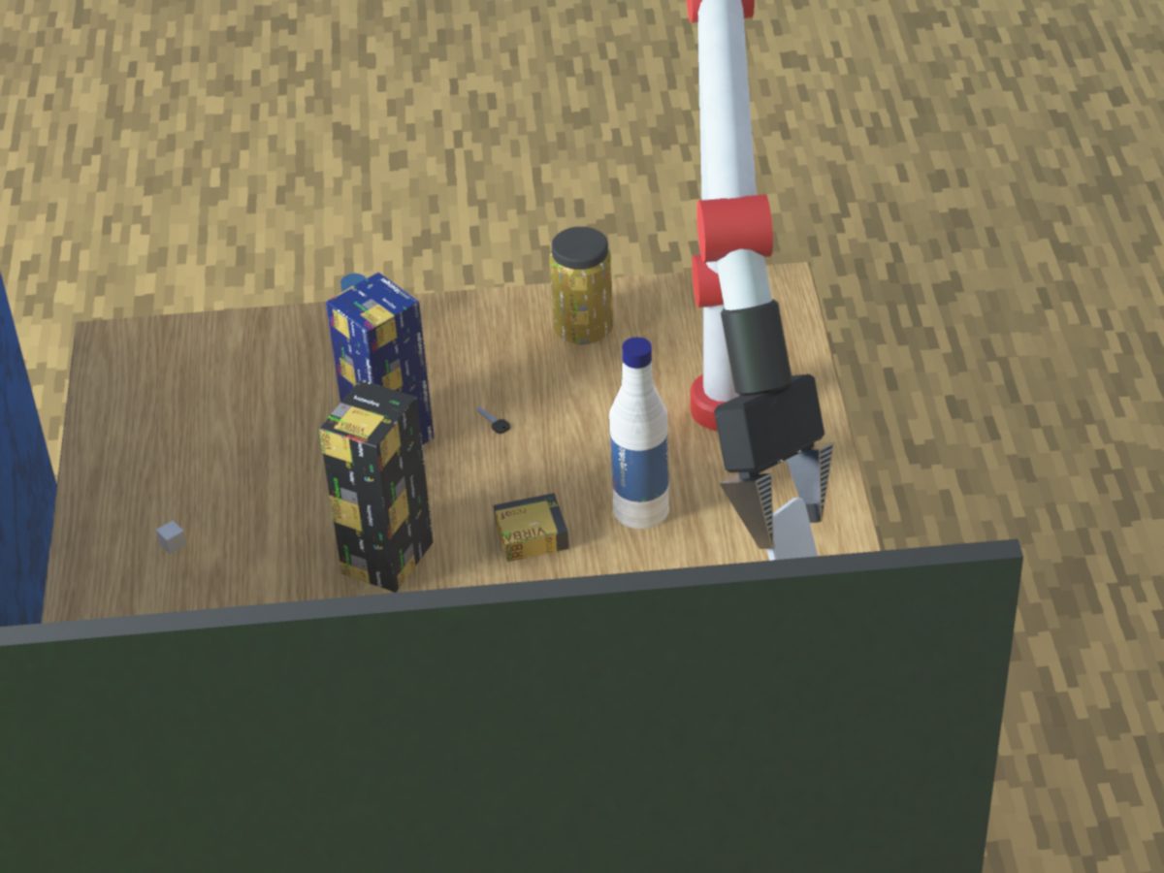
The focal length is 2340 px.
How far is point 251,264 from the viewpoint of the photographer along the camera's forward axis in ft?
13.593

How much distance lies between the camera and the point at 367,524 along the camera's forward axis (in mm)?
2382

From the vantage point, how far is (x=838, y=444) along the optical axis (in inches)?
101.43

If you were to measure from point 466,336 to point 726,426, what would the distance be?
71.0 centimetres

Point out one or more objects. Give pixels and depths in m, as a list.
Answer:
- key (496, 423): 2.617 m

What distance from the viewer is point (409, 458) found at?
2.372 meters

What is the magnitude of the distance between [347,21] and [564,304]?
218.9cm

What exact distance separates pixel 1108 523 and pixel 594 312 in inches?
49.03

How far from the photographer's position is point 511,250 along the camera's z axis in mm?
4144

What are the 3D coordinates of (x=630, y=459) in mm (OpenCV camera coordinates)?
(50, 24, 2425)

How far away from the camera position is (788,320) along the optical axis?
2.734 meters

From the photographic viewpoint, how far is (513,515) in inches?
97.44

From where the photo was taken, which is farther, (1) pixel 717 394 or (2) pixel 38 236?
(2) pixel 38 236

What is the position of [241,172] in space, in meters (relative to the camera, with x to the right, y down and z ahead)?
(-0.634, -0.491, 4.346)

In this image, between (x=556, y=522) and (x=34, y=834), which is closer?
(x=34, y=834)

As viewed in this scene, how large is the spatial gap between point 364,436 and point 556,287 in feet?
1.453

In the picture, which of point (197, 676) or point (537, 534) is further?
point (537, 534)

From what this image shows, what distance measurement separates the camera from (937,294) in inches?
157.98
